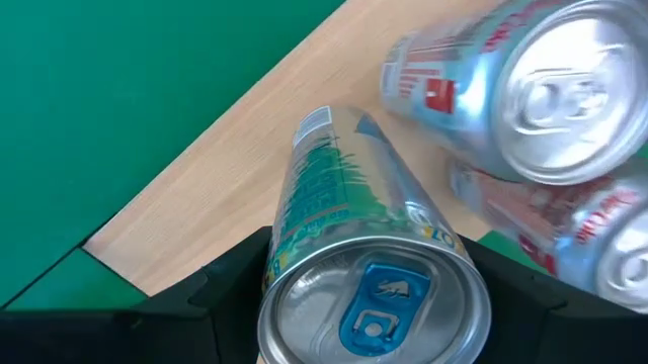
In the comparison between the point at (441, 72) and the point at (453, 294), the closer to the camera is the point at (453, 294).
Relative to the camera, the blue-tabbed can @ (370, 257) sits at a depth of 7cm.
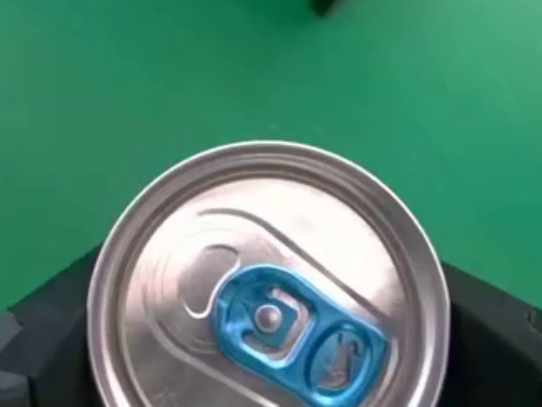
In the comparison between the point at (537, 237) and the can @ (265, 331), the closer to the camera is the can @ (265, 331).
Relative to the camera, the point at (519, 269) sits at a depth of 25cm.
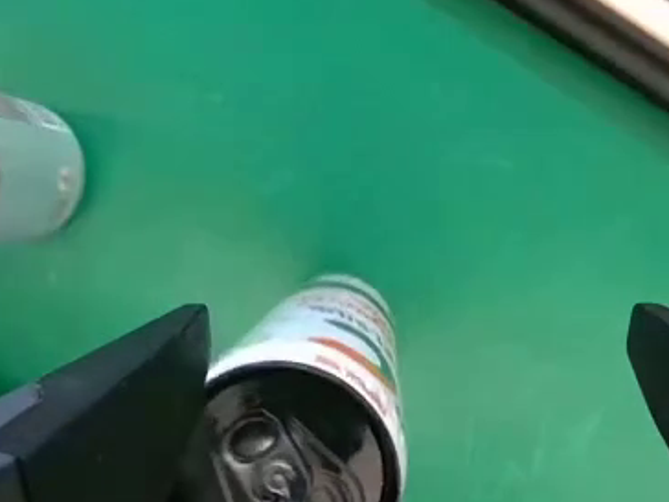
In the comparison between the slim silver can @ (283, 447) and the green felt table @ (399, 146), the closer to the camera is the slim silver can.
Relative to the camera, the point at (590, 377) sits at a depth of 28cm.
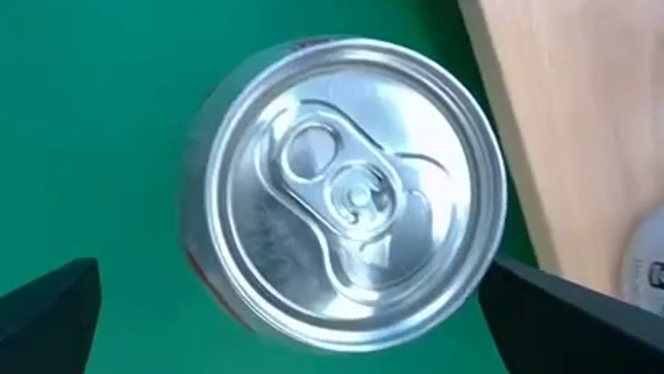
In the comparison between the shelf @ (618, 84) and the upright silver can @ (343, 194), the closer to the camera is the upright silver can.
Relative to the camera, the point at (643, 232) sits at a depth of 19cm.
